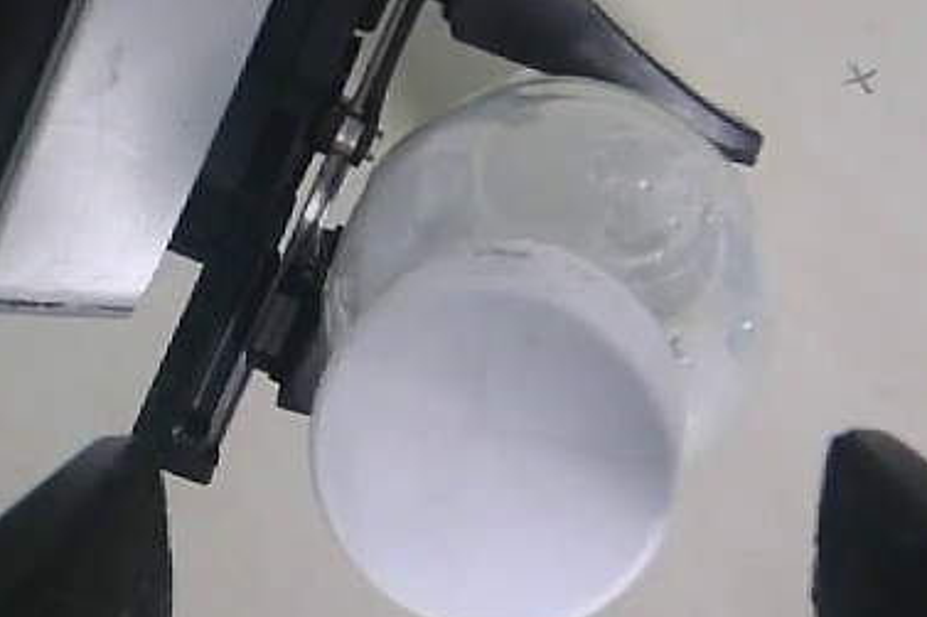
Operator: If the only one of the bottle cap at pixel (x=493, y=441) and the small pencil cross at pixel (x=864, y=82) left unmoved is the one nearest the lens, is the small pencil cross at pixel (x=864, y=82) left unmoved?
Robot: No.
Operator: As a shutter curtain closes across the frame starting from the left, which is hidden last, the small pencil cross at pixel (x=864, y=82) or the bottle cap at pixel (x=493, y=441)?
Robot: The small pencil cross.
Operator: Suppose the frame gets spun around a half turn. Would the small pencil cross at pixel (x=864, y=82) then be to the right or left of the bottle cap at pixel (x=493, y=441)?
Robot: Left.
